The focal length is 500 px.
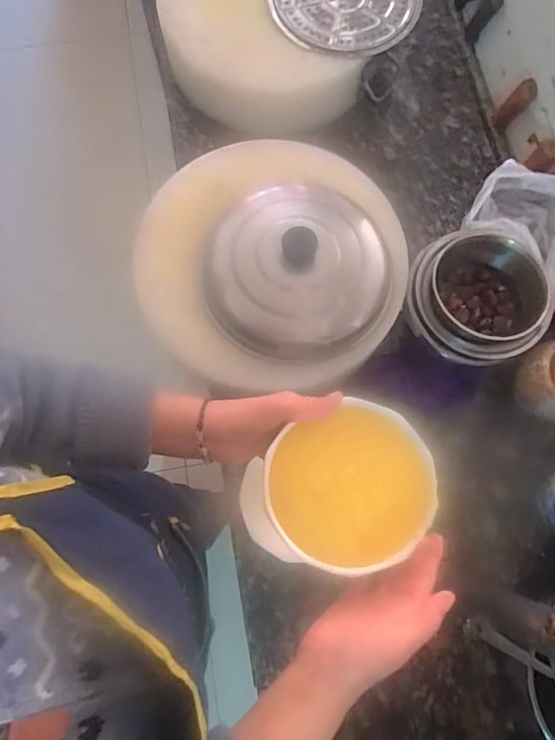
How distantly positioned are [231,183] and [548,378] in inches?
20.01

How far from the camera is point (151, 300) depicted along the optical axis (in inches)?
29.27

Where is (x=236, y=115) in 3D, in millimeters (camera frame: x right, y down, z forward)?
(-70, -445, 883)

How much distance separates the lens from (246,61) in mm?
831

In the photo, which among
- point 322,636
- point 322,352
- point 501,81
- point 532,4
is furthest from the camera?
point 501,81

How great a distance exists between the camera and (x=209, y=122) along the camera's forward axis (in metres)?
0.870

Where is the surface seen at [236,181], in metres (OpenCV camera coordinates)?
(-0.058, -0.270, 0.724)

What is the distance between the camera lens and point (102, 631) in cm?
28.1

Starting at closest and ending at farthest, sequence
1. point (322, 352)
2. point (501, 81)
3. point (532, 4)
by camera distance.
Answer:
point (322, 352), point (532, 4), point (501, 81)

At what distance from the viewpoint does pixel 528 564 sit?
2.220 ft

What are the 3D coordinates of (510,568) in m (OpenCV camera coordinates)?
(0.318, 0.270, 0.677)

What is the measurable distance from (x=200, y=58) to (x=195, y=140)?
4.91 inches

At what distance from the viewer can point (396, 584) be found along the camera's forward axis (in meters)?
0.437

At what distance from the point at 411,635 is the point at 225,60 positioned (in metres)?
0.863

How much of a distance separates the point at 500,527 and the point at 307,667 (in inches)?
16.95

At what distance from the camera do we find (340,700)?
1.185 feet

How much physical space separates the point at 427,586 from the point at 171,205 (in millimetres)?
594

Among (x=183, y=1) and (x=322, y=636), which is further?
(x=183, y=1)

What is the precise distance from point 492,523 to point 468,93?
2.409 feet

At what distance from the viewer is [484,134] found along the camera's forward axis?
85.1 centimetres

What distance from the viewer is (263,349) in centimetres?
66.4

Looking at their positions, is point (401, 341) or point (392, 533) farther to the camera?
point (401, 341)

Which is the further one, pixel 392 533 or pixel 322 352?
pixel 322 352
